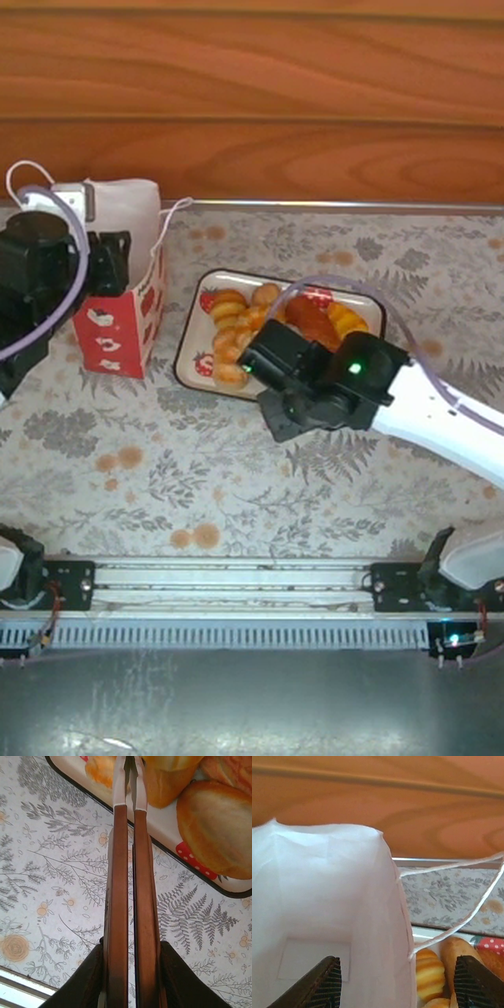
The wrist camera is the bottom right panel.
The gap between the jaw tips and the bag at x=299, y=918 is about 35 cm.
